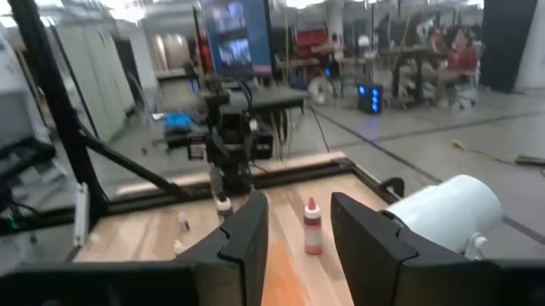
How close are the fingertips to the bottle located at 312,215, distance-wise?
41.7 cm
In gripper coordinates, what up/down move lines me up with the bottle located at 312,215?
22.8 cm down
